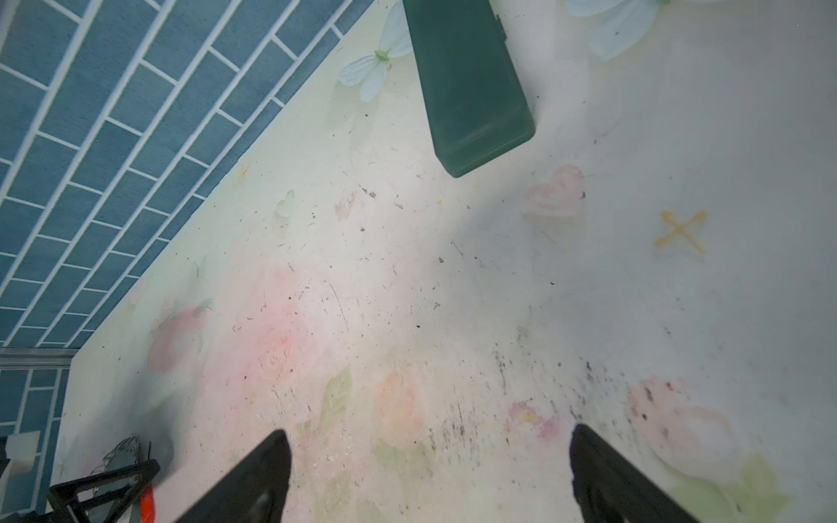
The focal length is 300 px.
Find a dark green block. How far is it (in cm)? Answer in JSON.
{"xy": [481, 120], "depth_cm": 20.2}
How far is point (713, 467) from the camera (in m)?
0.130
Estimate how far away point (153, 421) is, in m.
0.397
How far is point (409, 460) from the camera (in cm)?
20.1
